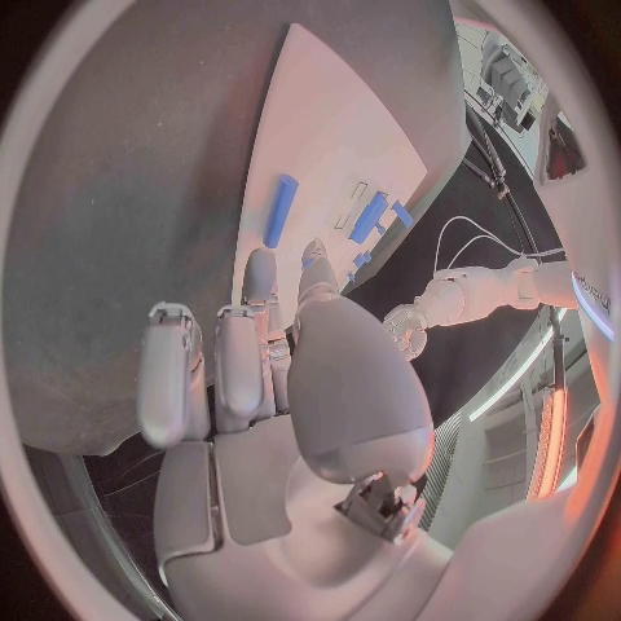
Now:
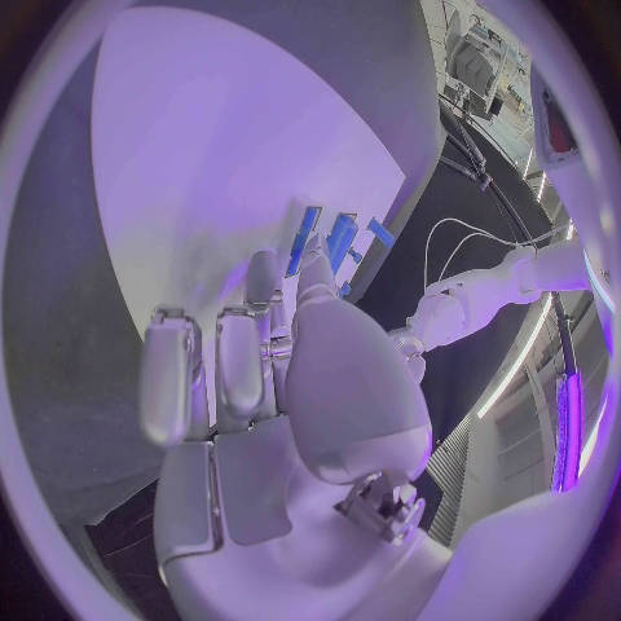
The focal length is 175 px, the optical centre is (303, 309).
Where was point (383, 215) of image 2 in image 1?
[405, 200]
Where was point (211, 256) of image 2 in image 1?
[300, 197]
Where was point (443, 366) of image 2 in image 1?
[441, 358]
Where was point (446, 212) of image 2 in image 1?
[462, 211]
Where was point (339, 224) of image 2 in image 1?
[375, 199]
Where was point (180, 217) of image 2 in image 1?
[294, 166]
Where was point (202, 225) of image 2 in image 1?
[302, 175]
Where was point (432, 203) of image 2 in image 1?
[451, 199]
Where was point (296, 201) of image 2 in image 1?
[352, 175]
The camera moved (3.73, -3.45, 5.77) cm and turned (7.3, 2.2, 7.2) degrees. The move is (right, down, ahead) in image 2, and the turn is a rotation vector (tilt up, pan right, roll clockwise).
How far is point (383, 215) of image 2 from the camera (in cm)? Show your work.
Same point in image 1: (405, 200)
Lens distortion: too large to triangulate
Estimated depth ≈ 30.0 cm
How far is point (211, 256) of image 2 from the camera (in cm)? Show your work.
Same point in image 1: (300, 197)
Lens distortion: too large to triangulate
Estimated depth ≈ 9.4 cm
